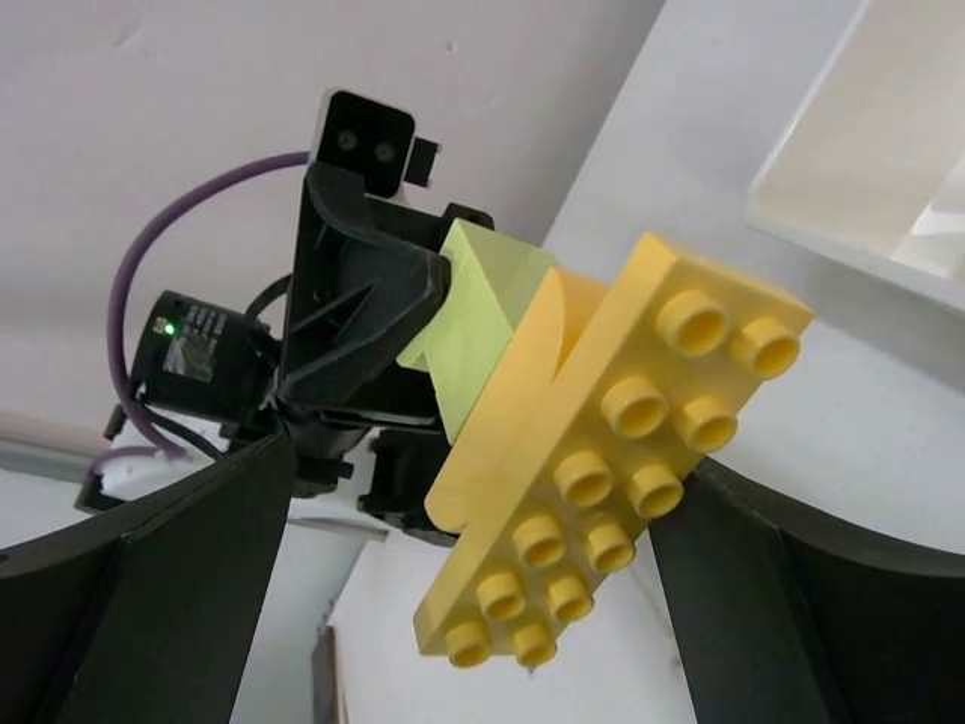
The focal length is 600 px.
<question>If the yellow lego at (638, 370) were pushed a little toward the right edge of the frame, would it get farther from the centre?</question>
<answer>Yes.</answer>
<question>With +z pointing forward from the camera, does the yellow lego at (638, 370) have the lesser z coordinate compared with the light green lego at (498, 270)?</question>
<answer>Yes.</answer>
